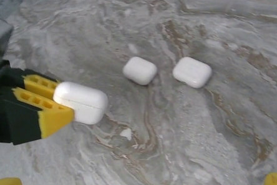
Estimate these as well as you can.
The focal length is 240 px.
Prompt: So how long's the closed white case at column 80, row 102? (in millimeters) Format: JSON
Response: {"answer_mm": 59}

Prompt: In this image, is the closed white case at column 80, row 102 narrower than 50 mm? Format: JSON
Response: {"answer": true}

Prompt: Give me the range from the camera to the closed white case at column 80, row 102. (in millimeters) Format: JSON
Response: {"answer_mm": 266}

